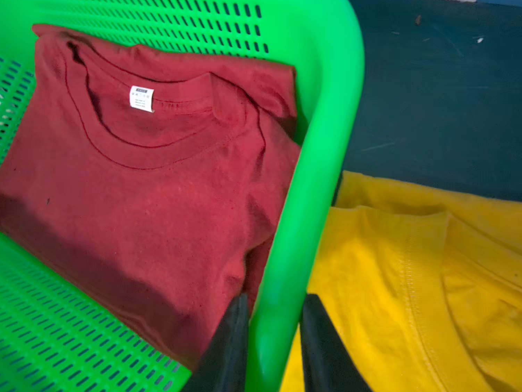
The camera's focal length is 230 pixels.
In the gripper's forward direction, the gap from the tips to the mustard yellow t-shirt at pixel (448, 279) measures 4 centimeters.
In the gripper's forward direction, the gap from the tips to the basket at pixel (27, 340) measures 2 centimeters.
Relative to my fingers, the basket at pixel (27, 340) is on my left.
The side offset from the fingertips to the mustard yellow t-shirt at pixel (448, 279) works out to 11 centimeters right.
